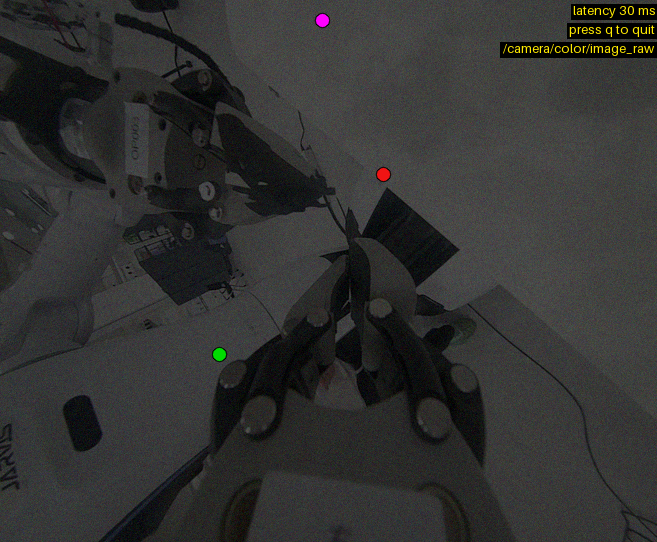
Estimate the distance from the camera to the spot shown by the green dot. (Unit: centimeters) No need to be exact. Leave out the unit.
40
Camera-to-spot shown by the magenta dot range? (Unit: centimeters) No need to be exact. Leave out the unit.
33
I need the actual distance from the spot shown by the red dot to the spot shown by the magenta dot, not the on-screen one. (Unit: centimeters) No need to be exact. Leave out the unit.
23
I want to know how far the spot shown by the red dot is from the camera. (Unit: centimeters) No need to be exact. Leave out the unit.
37
